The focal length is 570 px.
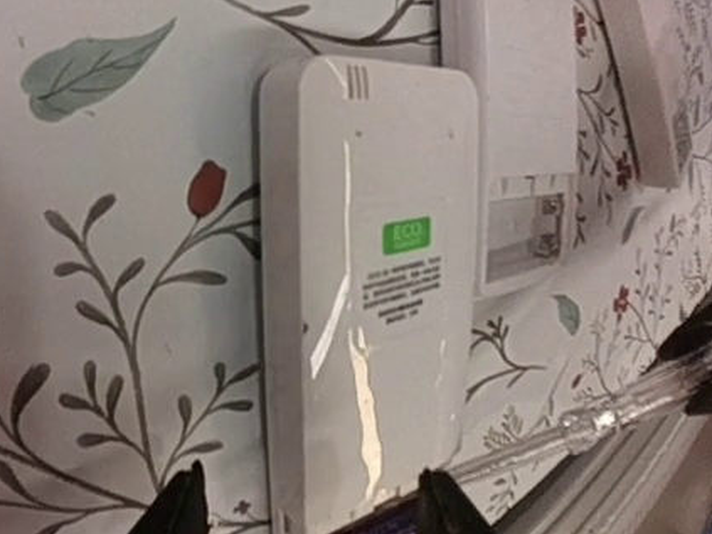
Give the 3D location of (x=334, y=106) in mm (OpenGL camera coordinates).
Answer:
(-4, 30, -105)

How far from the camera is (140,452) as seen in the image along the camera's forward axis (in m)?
0.109

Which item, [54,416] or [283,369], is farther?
[283,369]

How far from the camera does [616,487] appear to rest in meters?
0.305

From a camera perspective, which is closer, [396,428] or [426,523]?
[426,523]

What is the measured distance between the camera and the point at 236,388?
12.2 centimetres

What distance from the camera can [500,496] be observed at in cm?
20.9

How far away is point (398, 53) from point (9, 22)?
9.2 cm

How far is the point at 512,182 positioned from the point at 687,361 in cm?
7.2

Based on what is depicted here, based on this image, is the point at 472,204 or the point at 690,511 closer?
the point at 472,204

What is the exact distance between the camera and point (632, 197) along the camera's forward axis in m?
0.250

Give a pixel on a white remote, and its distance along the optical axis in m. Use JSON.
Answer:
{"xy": [364, 297], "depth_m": 0.118}

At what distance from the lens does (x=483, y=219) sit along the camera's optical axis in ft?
0.469

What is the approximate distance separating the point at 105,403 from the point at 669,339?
14.4 centimetres

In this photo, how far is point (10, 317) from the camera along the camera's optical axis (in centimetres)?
8.8

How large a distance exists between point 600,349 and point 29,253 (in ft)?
0.772

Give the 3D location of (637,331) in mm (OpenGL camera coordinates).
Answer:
(148, -36, -279)

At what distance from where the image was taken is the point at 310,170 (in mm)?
105
